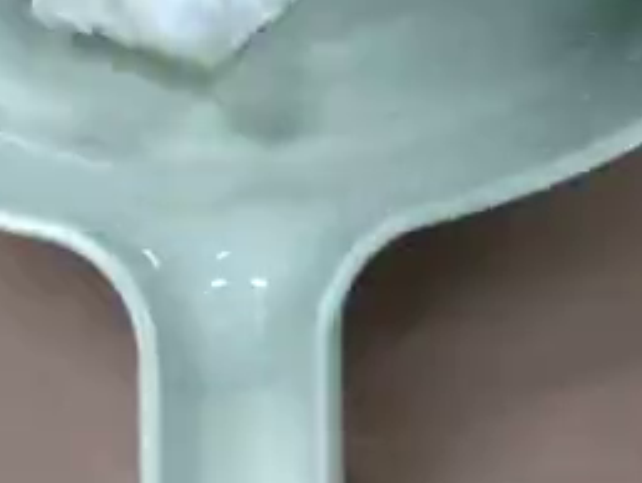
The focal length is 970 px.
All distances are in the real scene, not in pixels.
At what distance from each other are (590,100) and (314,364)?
6.7cm

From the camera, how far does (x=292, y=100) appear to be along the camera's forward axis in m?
0.197

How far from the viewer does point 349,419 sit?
0.203m

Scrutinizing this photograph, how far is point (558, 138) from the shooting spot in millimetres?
153

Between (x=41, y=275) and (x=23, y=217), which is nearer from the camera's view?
(x=23, y=217)

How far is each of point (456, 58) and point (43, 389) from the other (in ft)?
0.364

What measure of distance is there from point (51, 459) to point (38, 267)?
4.2cm

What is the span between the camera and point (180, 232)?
16.1 cm

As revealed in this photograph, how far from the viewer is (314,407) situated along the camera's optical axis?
5.63 inches

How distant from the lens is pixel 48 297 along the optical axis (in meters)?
0.205

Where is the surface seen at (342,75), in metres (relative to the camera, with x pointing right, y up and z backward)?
(0.004, 0.033, -0.200)

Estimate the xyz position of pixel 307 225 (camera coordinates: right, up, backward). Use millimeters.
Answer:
(-2, 2, -160)

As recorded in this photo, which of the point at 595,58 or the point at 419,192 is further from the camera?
the point at 595,58

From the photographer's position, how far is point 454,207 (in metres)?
0.144

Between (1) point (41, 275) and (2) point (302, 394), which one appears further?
(1) point (41, 275)

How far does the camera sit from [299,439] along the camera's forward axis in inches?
5.64
